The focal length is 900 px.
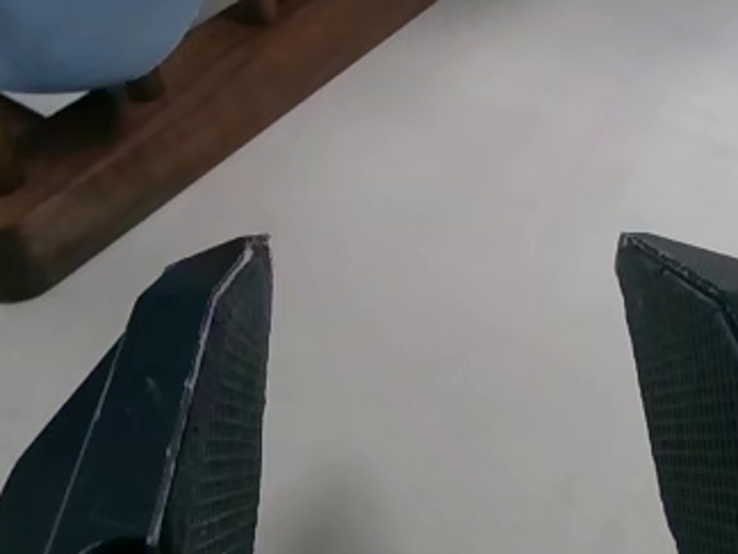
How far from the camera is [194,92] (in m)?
0.195

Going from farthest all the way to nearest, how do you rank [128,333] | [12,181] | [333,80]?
[333,80]
[12,181]
[128,333]

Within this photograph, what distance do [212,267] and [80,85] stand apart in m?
0.103

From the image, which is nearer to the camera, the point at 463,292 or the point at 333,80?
the point at 463,292

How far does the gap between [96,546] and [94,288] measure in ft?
0.418

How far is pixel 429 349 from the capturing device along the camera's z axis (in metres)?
0.165

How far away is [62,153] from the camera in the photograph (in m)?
0.181

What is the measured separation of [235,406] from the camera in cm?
8.4

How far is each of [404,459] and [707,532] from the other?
0.070 m

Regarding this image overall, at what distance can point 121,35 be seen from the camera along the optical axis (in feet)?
0.518

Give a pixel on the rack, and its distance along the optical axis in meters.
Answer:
(251, 74), 0.204 meters

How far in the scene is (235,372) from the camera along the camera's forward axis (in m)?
0.085

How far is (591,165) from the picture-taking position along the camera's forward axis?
200 millimetres

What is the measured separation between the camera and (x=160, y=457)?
0.216 feet

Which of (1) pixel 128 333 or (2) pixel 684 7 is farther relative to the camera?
(2) pixel 684 7

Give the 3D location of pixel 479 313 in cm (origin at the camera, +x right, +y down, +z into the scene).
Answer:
(2.1, 0.7, 17.1)

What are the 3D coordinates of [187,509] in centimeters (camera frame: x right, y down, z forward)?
(-1.3, 1.7, 6.7)

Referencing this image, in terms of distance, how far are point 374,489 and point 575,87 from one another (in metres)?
0.121
